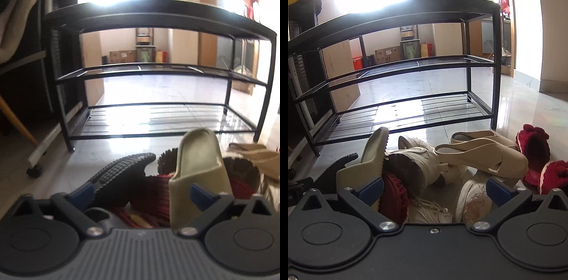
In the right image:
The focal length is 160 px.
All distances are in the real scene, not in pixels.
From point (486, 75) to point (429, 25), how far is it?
196.7 centimetres

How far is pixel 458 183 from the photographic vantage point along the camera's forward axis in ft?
1.279

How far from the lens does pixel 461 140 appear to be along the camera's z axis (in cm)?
53.2

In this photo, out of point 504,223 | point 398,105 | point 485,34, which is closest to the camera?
point 504,223

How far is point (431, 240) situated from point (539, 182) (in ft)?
1.304

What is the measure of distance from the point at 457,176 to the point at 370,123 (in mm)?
525

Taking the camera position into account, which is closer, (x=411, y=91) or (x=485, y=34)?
(x=411, y=91)

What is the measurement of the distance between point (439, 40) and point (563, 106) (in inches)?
88.27

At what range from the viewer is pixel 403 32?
242.4 centimetres

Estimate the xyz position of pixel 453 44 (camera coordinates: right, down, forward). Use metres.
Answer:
(0.404, -1.572, 2.296)

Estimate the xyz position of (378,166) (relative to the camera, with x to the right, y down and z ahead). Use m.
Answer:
(-0.086, 0.046, 0.272)

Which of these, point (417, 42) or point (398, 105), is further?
point (417, 42)

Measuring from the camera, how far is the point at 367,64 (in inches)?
96.28

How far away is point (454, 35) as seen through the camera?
221.0cm

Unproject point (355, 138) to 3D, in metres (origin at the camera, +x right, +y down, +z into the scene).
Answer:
(-0.273, -0.006, 0.563)

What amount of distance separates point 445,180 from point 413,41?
289.9cm

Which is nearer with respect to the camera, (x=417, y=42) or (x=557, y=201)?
(x=557, y=201)

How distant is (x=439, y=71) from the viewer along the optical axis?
62.54 inches

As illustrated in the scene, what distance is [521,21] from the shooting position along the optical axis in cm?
84.9

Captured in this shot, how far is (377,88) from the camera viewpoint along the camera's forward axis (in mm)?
1304

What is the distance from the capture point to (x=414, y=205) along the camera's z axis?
0.942 feet

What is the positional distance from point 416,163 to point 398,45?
9.787 feet

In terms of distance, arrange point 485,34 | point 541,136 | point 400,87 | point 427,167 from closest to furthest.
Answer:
point 427,167, point 541,136, point 400,87, point 485,34
